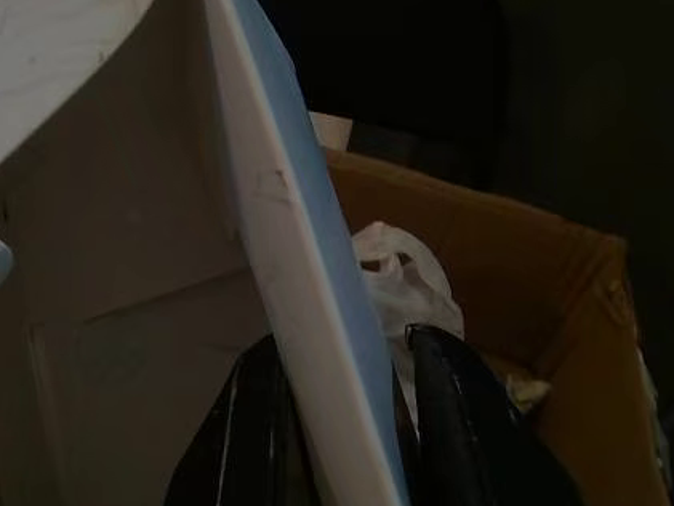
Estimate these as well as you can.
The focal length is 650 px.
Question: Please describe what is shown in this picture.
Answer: In a dimly lit scene, a flat blue and white object is positioned between two black gripper fingers, with an open brown cardboard box containing a white plastic bag behind it.

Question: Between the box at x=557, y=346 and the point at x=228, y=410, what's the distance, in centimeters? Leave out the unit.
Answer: 57.0

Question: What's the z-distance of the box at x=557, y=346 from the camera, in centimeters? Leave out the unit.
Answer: 60.0

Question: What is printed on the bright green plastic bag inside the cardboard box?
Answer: The bag is white, not green.

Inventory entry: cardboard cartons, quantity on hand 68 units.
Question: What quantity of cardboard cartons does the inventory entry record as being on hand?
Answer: The inventory entry records 68 units on hand.

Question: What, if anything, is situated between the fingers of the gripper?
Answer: A flat blue and white object.

